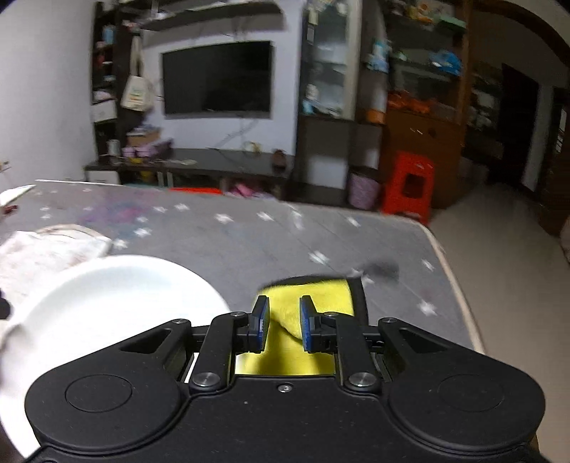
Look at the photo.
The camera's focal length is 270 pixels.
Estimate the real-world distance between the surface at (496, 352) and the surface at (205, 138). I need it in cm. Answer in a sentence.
It comes to 271.6 cm.
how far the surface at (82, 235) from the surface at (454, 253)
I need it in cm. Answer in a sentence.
They're about 201.9 cm apart.
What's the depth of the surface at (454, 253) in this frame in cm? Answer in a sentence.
It's roughly 163.2 cm from the lens.
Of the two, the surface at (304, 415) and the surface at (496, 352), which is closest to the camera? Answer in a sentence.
I'd say the surface at (304, 415).
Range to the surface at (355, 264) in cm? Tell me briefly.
Around 33.9 cm.
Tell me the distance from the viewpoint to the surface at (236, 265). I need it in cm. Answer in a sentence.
The camera is 32.6 cm from the surface at (236, 265).
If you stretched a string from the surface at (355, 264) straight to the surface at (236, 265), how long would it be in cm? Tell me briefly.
roughly 15.3 cm
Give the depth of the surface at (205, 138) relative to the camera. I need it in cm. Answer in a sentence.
I'd say 230.2 cm.
